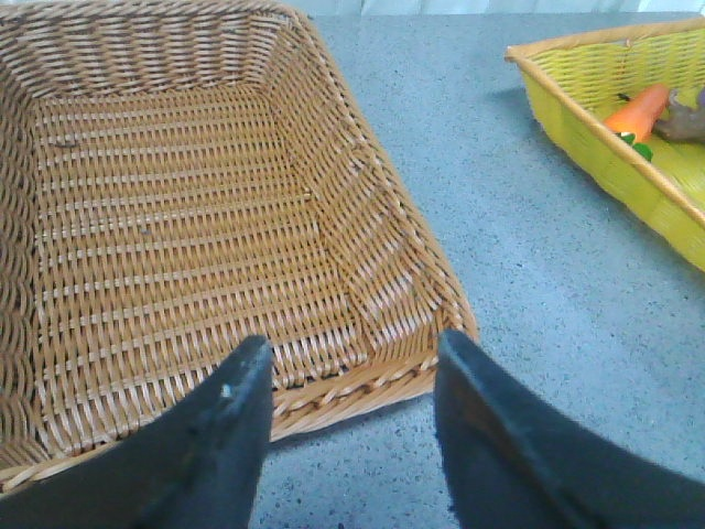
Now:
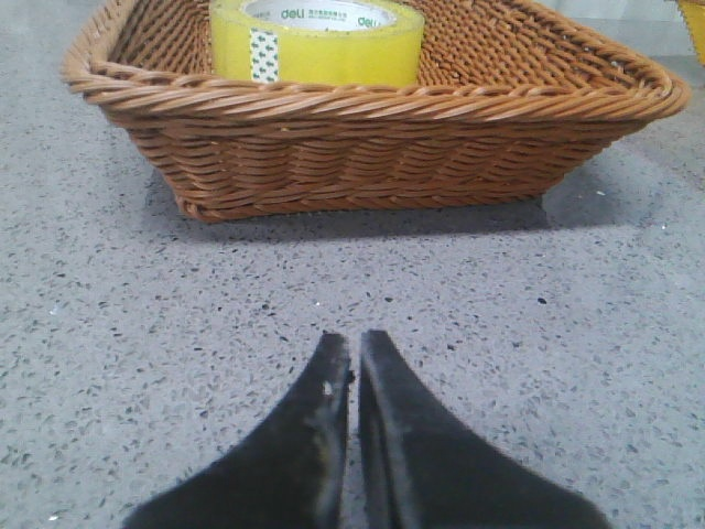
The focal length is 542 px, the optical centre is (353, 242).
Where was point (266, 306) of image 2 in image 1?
out of view
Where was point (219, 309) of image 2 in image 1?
out of view
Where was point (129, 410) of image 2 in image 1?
out of view
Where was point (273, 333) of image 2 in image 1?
out of view
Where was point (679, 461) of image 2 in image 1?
out of view
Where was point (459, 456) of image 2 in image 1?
on the gripper
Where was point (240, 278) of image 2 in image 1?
out of view
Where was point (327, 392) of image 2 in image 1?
on the gripper
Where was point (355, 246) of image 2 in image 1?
hidden
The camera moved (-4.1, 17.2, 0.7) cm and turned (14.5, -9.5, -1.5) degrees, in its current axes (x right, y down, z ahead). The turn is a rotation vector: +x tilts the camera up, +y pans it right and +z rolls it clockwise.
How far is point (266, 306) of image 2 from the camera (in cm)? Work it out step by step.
In image 1: out of view, so can't triangulate
Depth ≈ 19.2 cm
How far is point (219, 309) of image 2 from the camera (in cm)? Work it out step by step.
In image 1: out of view, so can't triangulate
Depth ≈ 18.9 cm
